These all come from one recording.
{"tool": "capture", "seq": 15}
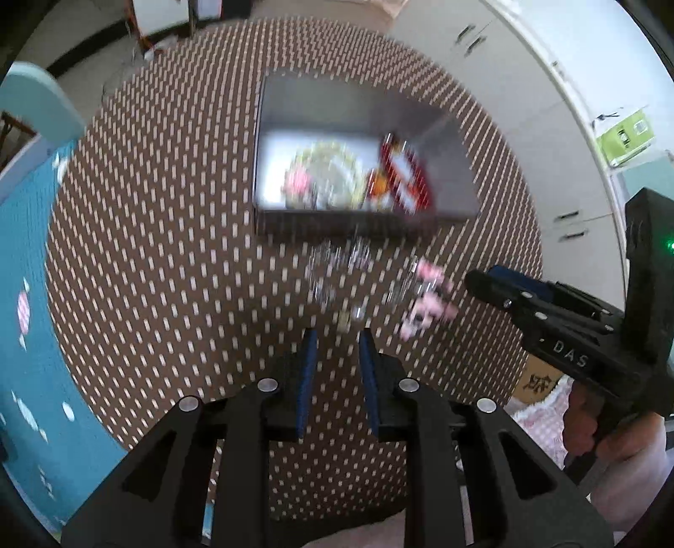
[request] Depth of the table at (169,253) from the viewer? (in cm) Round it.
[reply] 20
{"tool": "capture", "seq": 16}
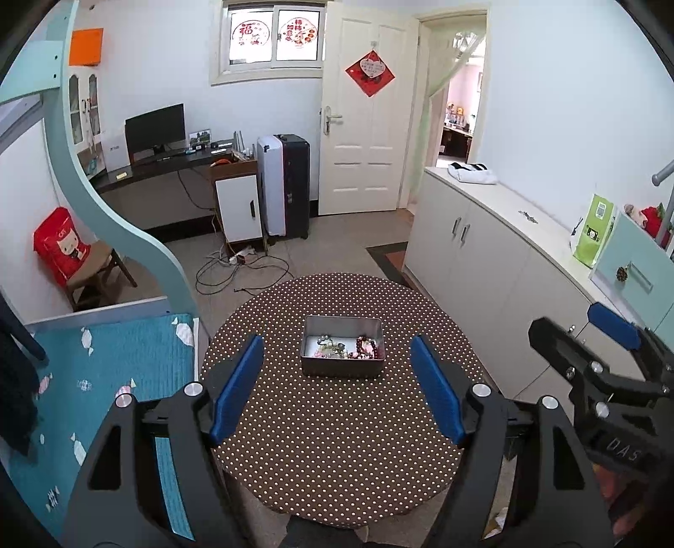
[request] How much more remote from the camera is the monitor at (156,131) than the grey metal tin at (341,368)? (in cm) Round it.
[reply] 88
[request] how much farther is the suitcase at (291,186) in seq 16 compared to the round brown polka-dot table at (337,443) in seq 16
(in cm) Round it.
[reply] 131
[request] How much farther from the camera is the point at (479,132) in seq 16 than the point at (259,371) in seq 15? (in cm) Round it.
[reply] 106
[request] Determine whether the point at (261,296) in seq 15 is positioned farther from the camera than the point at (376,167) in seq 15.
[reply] No
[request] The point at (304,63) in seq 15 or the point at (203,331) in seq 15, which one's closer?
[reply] point at (203,331) in seq 15
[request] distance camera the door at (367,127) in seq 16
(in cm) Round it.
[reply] 187
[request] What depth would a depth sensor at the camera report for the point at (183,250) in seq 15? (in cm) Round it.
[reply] 21
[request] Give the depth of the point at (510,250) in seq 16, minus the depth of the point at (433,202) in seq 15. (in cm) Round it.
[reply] 59
